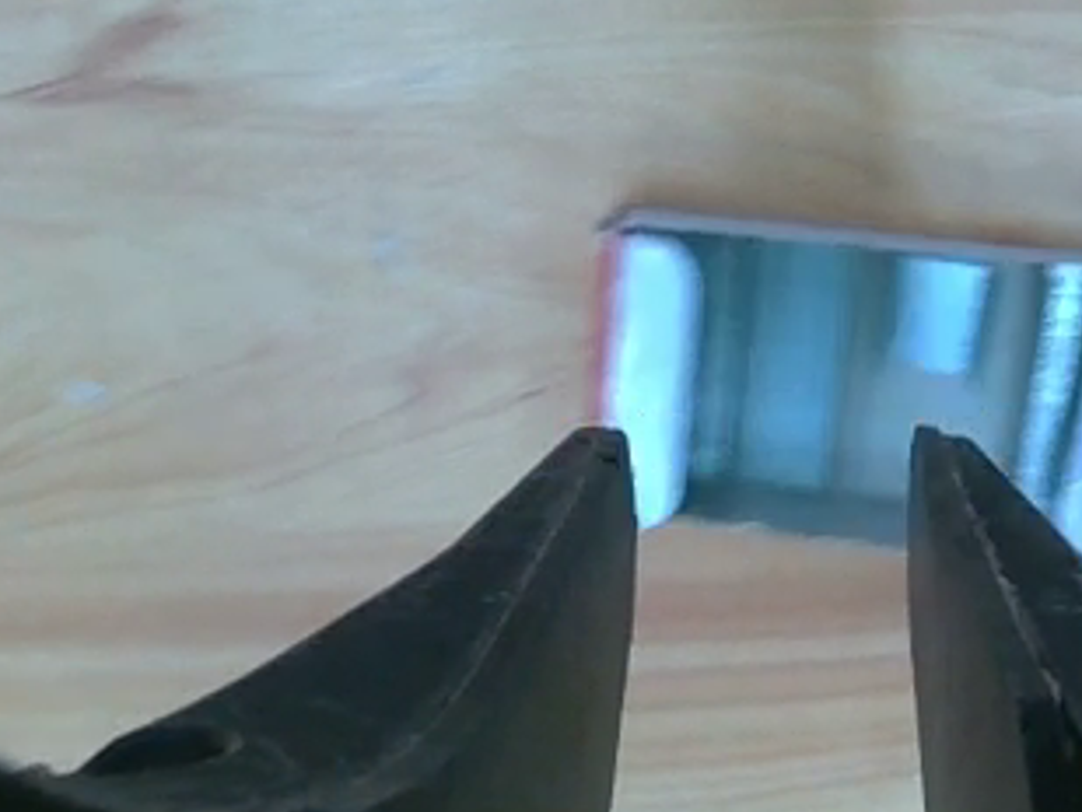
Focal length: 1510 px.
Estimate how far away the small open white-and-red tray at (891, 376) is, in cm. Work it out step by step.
Real size: about 4.0 cm
Edge pixels: (870, 540), (899, 237)
Size in pixels = sqrt((899 - 870)^2 + (540 - 237)^2) = 304 px
Depth = focal length * real size / size in pixels = 1510 * 4.0 / 304 = 19.9 cm
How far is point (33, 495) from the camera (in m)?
0.199
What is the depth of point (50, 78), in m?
0.181
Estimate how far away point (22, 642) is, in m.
0.206
